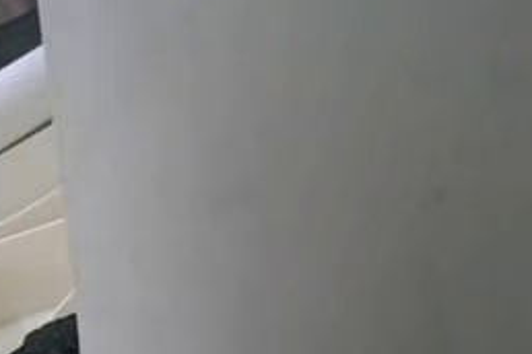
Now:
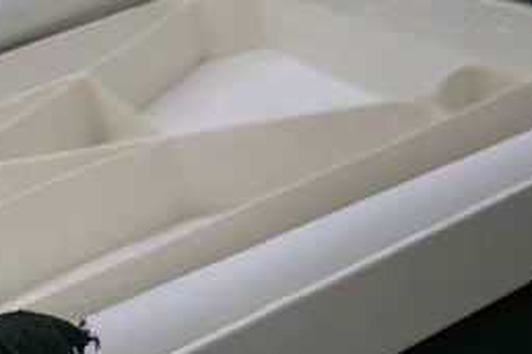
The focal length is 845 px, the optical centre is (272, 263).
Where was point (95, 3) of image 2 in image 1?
out of view
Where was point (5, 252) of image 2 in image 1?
hidden
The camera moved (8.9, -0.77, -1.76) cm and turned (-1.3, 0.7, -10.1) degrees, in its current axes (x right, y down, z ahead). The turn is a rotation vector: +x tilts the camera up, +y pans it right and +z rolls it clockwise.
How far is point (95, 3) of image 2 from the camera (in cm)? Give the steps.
Match in image 1: out of view, so can't triangulate
Estimated depth ≈ 40.5 cm
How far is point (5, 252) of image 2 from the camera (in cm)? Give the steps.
Match in image 1: hidden, so can't triangulate
Estimated depth ≈ 24.6 cm
